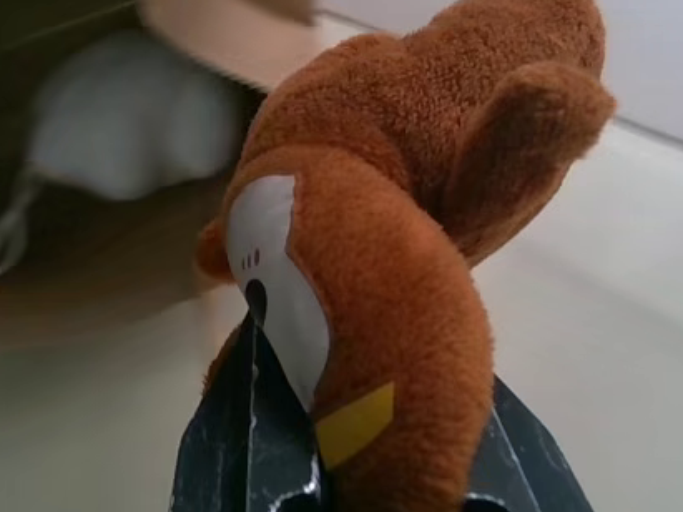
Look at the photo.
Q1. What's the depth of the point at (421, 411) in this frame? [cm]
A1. I'd say 5.8 centimetres.

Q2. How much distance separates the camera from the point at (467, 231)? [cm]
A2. Roughly 8.4 centimetres from the viewpoint.

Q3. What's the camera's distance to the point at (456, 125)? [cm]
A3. Looks like 8.6 centimetres.

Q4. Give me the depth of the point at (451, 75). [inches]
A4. Depth: 3.5 inches.

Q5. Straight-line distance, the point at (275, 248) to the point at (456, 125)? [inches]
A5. I get 1.2 inches.

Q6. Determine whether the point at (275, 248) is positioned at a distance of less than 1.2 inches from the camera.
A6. No.

